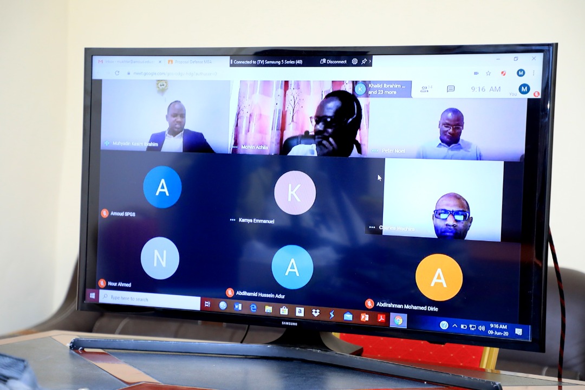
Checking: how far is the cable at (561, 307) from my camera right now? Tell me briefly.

4.7 ft, roughly.

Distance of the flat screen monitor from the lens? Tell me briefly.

4.9 ft.

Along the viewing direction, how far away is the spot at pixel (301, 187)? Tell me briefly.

The camera is 4.9 ft from the spot at pixel (301, 187).

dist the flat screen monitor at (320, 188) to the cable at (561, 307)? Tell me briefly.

1.6 ft or so.

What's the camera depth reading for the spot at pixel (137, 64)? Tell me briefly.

Approximately 5.1 ft.

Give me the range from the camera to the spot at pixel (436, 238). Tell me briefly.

The spot at pixel (436, 238) sits about 4.7 ft away.

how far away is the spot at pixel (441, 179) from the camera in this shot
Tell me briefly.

Roughly 4.7 ft from the viewpoint.

